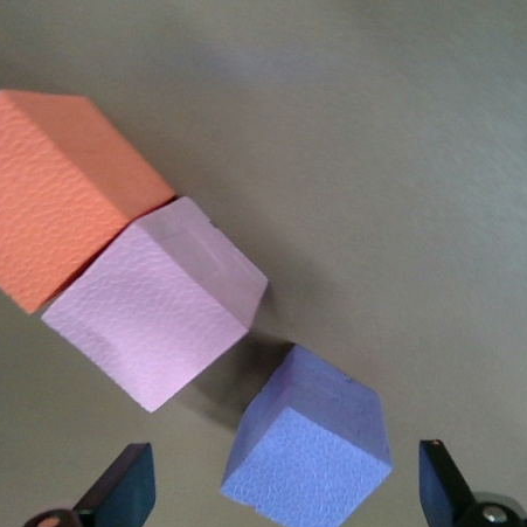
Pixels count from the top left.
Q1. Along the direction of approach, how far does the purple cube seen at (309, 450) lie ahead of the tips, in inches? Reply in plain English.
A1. Only counting the approach direction, the purple cube seen at (309, 450) is forward of the fingertip plane by 1.3 inches.

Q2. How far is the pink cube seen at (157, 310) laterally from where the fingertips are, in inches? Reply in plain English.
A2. The lateral move that lines the hand up with the pink cube seen at (157, 310) is 2.0 inches to the left.

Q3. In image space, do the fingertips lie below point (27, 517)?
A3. No.

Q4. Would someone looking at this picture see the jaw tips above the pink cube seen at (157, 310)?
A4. No.

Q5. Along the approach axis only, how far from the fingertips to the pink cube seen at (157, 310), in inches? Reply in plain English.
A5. Counting only the direction the gripper points, the pink cube seen at (157, 310) is ahead of the jaw tips by 0.6 inches.

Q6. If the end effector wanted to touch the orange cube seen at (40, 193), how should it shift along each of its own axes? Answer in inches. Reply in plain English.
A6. The fingertips will meet the orange cube seen at (40, 193) after a gripper-frame move of 3.5 inches to the left, 3.6 inches up and 0.3 inches forward.

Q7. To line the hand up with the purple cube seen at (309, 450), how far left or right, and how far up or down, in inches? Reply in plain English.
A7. You point straight at the purple cube seen at (309, 450) after moving 0.3 inches to the right and 0.7 inches down.

